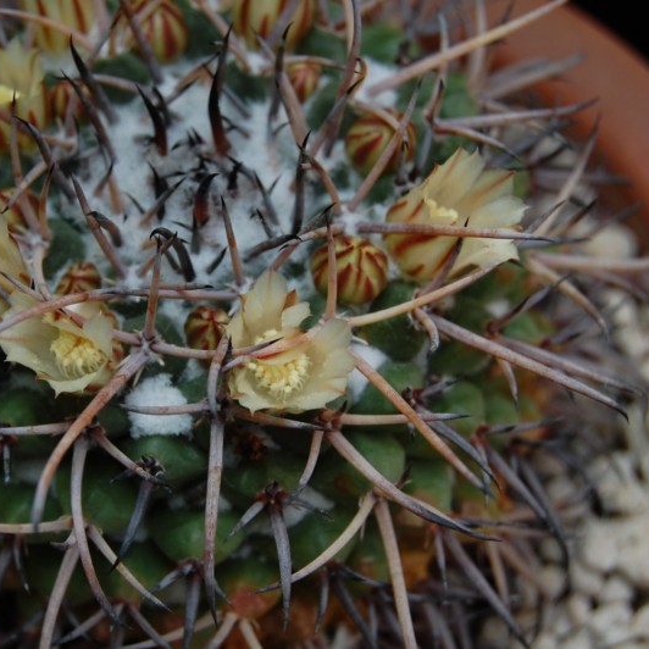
**What's the distance from my viewpoint to the pale yellow flower at (294,364)?
(1) 43.5 cm (2) 21.3 cm (3) 62.2 cm (4) 30.5 cm**
2

**Can you tell how far the point at (195,333) is from the camera?
(1) 46.4 cm (2) 22.2 cm (3) 202.7 cm (4) 97.0 cm**
2

**Quick check: how far is the pale yellow flower at (294,364) from the point at (594,449)?
(1) 4.5 cm (2) 15.7 cm (3) 10.4 cm (4) 6.8 cm**
3

**The point at (160,16) is how far from the camera?
(1) 46.5 cm (2) 25.1 cm**
2

**Quick one: depth of the point at (594,449)?
(1) 61.2 cm (2) 29.5 cm (3) 6.8 cm (4) 14.2 cm**
2

